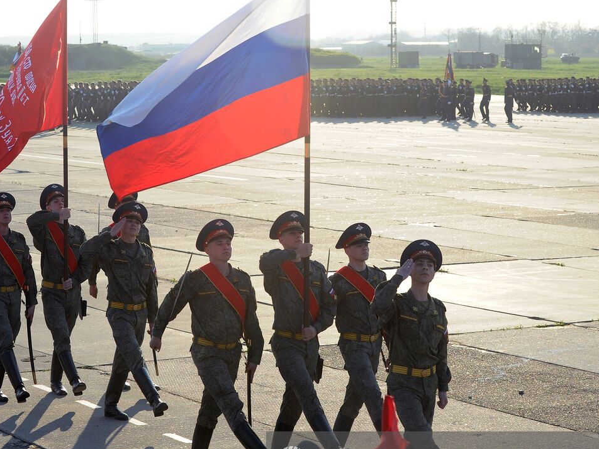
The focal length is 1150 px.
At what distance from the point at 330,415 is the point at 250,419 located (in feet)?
5.02

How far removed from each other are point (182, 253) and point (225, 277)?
9831 millimetres

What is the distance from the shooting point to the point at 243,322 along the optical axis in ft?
25.4

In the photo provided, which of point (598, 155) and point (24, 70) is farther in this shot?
point (598, 155)

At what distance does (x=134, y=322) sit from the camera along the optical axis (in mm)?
9039

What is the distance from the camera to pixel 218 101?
795cm

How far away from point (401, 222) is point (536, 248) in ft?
11.4

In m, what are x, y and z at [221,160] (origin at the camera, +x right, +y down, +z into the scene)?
(-0.53, -0.44, 7.87)

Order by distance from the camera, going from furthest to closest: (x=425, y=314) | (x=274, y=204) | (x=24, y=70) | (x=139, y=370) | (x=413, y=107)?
1. (x=413, y=107)
2. (x=274, y=204)
3. (x=24, y=70)
4. (x=139, y=370)
5. (x=425, y=314)

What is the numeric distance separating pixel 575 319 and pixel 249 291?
623cm

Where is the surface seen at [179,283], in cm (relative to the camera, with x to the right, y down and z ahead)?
(-82, 40, 781)

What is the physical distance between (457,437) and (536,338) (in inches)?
145

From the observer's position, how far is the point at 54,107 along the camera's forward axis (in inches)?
406

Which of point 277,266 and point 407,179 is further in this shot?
point 407,179

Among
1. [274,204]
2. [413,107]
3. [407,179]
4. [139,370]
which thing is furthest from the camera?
[413,107]

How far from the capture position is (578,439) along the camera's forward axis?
27.8 ft

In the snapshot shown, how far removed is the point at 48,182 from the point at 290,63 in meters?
21.4

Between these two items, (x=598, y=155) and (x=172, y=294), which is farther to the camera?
(x=598, y=155)

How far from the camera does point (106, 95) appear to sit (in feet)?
172

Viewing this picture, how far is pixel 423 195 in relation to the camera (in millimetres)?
25423

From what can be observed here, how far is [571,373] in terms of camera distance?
10518mm

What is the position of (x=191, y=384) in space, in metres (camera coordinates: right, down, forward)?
(-0.96, 1.43, 10.18)

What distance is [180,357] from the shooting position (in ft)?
36.9
